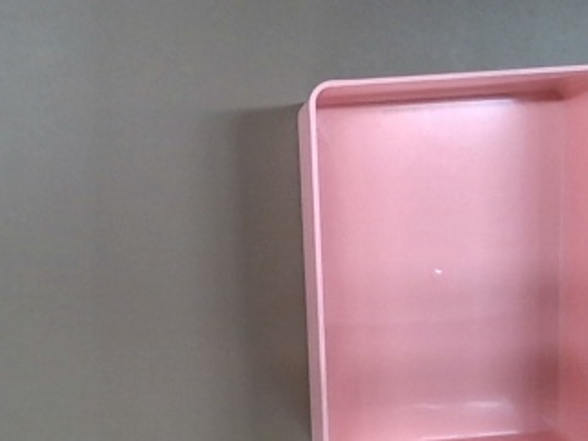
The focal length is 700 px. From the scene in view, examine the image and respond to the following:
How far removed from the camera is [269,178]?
0.588 metres

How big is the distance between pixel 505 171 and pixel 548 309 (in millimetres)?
127

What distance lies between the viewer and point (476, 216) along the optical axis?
0.619 metres

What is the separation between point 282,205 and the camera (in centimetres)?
59.3

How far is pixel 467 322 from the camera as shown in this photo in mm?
629

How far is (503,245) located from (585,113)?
4.83 inches

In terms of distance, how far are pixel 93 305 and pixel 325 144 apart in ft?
0.774

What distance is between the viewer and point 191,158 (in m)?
0.575

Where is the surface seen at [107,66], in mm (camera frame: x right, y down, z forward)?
(-150, -125, 555)

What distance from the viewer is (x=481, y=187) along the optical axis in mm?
617

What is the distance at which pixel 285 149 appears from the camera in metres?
0.588

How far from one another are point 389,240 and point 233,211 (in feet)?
0.439

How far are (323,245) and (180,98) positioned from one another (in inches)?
6.70

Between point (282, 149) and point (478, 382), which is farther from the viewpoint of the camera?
point (478, 382)

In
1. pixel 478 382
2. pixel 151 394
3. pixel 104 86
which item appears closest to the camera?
pixel 104 86

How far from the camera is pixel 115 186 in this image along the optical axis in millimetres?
567

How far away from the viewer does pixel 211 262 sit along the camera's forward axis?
0.588 m

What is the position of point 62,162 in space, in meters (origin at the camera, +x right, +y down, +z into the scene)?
(-0.190, -0.048, 0.558)

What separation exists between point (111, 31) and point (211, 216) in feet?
0.558

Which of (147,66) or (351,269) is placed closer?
(147,66)

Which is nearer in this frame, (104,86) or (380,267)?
(104,86)

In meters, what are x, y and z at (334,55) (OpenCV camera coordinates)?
(0.031, -0.134, 0.586)

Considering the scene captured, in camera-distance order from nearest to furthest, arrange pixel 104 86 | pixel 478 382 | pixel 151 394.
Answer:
pixel 104 86 < pixel 151 394 < pixel 478 382
